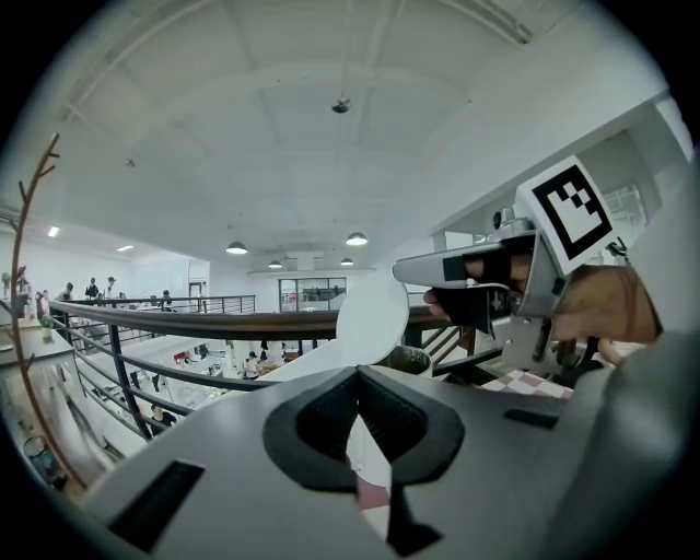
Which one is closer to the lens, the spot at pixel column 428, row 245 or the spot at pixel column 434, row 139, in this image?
The spot at pixel column 434, row 139

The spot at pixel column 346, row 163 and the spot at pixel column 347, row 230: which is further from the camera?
The spot at pixel column 347, row 230

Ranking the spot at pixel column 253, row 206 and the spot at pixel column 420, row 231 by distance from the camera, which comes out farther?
The spot at pixel column 253, row 206

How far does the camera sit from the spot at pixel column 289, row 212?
4.20 m

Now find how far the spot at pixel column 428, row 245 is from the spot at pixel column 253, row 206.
4.35 m

